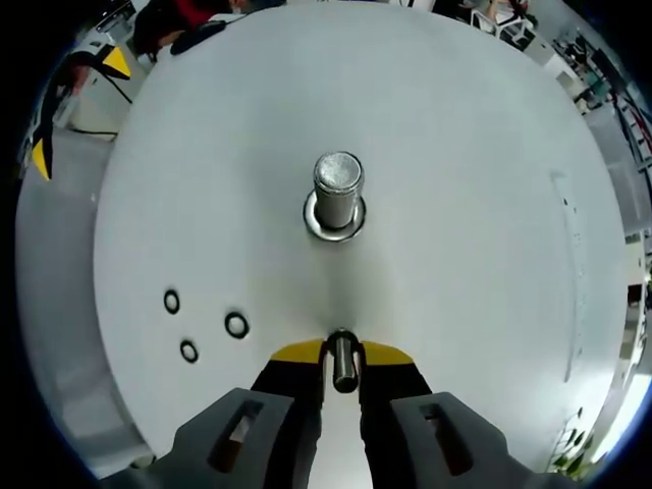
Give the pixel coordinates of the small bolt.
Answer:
[345, 370]

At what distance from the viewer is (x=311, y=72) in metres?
0.161

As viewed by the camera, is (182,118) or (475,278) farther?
(182,118)

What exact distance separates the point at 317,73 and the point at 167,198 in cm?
18.1

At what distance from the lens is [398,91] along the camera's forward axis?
0.158m

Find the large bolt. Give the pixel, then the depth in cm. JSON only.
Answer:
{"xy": [336, 187], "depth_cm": 7.4}

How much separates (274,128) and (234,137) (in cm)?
3.5

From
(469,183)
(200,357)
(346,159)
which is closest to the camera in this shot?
(346,159)

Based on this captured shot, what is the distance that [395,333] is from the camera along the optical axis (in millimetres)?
130

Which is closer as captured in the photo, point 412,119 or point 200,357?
point 200,357

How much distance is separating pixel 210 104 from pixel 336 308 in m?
0.224

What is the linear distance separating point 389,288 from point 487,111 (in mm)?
230

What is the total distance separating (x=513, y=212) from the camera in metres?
0.143

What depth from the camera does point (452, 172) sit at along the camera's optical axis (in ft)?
0.480

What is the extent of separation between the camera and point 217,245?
0.449ft

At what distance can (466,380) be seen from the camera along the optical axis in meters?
0.124

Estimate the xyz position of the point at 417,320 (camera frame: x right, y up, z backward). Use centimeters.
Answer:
(5.6, -4.7, -13.1)

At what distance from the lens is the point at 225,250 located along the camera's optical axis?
0.448 ft

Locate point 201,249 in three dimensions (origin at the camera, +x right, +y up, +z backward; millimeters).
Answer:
(-95, 0, -136)
